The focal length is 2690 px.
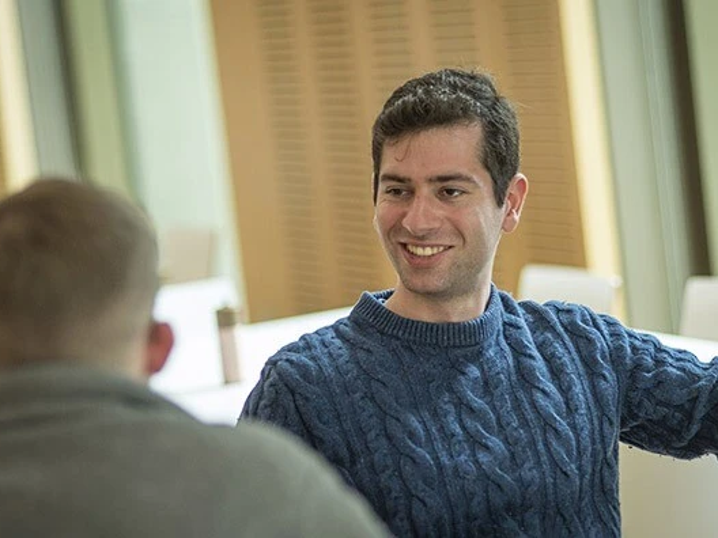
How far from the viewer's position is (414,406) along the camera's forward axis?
409 centimetres

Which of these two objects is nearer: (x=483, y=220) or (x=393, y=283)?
(x=483, y=220)

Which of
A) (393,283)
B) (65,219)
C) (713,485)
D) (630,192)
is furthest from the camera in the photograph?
(393,283)

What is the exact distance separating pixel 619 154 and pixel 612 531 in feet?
15.1

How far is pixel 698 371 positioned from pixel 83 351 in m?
2.05

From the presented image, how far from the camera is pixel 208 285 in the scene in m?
8.50

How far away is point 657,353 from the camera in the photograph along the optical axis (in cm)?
431

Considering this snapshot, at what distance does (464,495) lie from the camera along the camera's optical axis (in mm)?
3985

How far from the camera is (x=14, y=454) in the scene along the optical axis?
7.18ft

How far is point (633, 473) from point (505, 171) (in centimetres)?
172

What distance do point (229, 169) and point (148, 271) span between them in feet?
31.8

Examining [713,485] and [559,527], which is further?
[713,485]

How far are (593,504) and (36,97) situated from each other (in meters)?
11.4

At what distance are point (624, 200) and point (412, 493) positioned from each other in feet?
15.9

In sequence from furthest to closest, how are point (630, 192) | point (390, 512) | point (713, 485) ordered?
point (630, 192) → point (713, 485) → point (390, 512)

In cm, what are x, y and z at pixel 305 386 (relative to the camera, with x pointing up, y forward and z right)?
(-18, 406, -8)

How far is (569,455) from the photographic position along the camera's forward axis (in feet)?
13.5

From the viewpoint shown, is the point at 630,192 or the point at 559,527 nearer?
the point at 559,527

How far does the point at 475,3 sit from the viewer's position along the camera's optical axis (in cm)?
928

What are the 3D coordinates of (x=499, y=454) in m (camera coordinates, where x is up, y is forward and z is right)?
(-0.28, 4.04, 0.21)

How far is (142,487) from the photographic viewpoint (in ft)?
7.07

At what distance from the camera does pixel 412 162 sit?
13.9 ft

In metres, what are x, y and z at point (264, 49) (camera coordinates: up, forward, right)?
(0.94, 11.52, -0.40)
